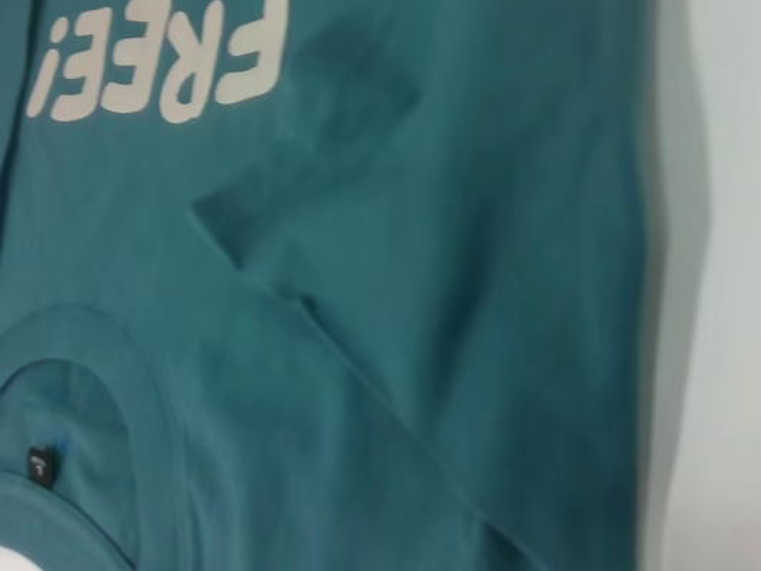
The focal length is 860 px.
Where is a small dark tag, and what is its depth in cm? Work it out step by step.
Position in the image: (39, 457)
Opposite edges: (40, 450), (40, 485)
Apparent size = 485 - 450 = 35 px
True size ≈ 1.4 cm
Depth = focal length · true size / apparent size = 860 · 1.4 / 35 = 34.4 cm
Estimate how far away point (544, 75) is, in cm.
22.6
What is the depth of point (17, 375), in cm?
38.5
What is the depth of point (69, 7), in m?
0.43
